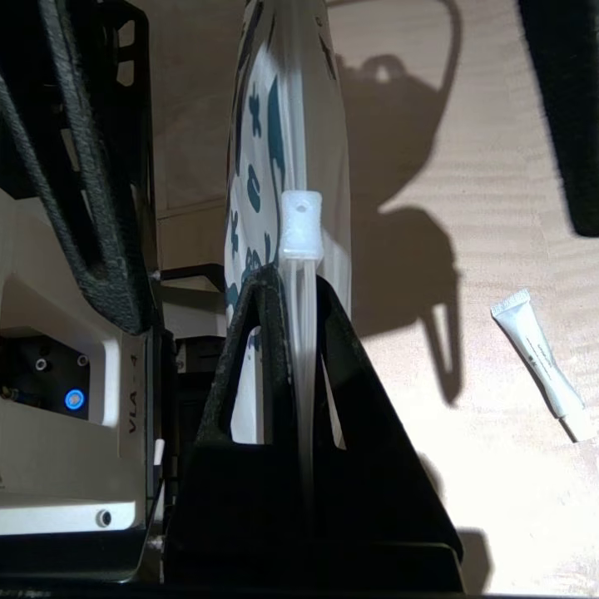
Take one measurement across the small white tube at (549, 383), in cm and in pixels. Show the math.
Physical size ≈ 7.2 cm
Opposite edges: (507, 298), (578, 441)
Apparent size = √((578 - 507)² + (441 - 298)²) = 160 px
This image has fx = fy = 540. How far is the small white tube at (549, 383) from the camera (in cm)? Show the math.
Depth = focal length · physical size / apparent size = 540 · 7.2 / 160 = 24.3 cm
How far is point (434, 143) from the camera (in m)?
0.311
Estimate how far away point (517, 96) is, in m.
0.308
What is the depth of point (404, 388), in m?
0.272
